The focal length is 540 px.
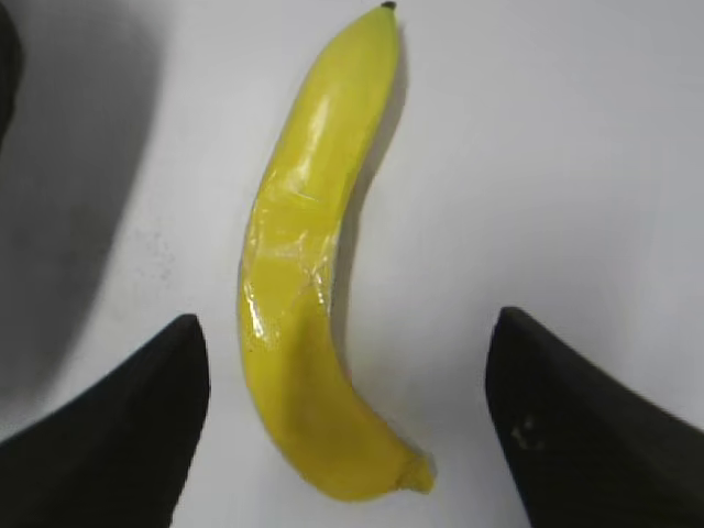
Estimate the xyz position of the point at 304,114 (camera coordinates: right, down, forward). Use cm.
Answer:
(-1.7, -4.3, 17.9)

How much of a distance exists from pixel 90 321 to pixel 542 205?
17.7 cm

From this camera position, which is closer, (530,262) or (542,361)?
(542,361)

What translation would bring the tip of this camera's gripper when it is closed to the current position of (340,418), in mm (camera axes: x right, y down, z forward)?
(-4, 33, 60)

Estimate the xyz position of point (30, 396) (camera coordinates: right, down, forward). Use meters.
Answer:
(-0.126, 0.059, 0.211)

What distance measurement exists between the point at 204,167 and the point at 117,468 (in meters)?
0.144

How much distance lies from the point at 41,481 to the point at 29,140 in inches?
7.26

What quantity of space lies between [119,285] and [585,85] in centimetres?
19.1

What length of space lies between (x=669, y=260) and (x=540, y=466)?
13.7cm

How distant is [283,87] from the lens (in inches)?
8.03

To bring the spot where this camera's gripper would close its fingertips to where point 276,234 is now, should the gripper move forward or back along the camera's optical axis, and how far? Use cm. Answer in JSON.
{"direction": "forward", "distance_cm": 5.7}

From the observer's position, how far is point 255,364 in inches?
6.88

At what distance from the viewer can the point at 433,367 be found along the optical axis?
204 mm

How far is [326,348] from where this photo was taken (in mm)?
184

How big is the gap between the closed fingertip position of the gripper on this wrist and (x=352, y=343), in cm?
8.5

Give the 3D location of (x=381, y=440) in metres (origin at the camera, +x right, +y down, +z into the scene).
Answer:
(0.009, 0.067, 0.185)

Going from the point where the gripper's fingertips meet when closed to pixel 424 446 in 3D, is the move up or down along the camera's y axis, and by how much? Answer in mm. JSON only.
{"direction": "down", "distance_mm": 51}

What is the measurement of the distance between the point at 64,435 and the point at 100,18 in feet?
0.603

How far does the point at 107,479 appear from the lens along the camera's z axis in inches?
2.93

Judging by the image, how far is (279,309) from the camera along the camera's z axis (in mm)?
177

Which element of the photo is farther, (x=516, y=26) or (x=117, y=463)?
(x=516, y=26)

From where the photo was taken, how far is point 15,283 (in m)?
0.211

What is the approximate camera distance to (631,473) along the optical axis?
6.5 cm

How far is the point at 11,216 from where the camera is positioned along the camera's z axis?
21.0cm
